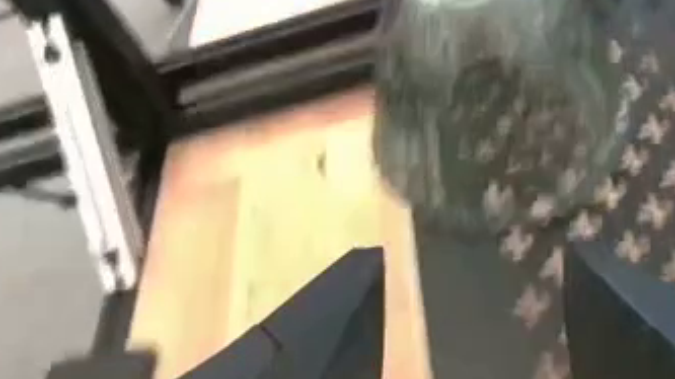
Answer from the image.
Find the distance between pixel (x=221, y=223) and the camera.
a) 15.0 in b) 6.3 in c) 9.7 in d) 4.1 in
a
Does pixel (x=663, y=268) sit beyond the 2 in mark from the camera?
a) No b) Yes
b
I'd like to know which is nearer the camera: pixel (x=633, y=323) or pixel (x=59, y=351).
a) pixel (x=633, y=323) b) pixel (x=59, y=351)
a
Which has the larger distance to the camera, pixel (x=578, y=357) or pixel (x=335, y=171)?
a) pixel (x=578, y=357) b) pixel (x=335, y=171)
b
